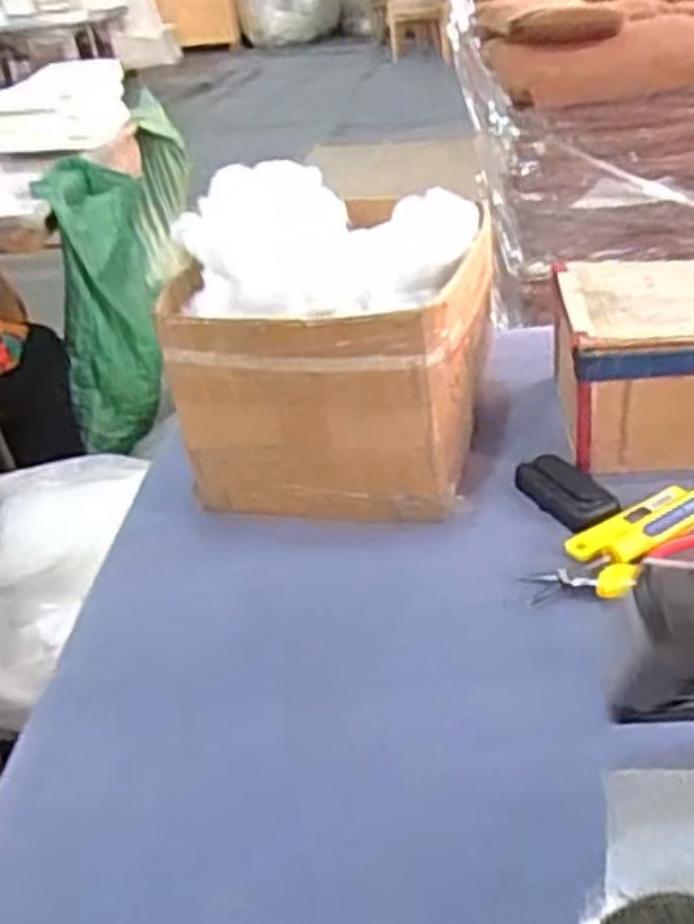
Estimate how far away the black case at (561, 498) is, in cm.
85.2
